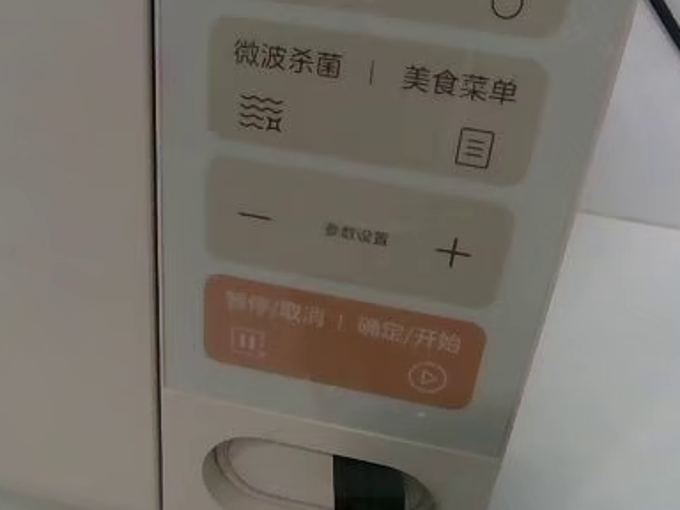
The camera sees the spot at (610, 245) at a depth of 15 inches.
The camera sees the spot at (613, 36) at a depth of 4 inches.
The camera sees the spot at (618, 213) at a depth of 16 inches.
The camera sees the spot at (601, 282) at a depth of 14 inches.
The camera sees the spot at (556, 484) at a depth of 10 inches.
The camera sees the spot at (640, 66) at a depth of 14 inches.
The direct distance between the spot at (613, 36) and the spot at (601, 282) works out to 11 inches.
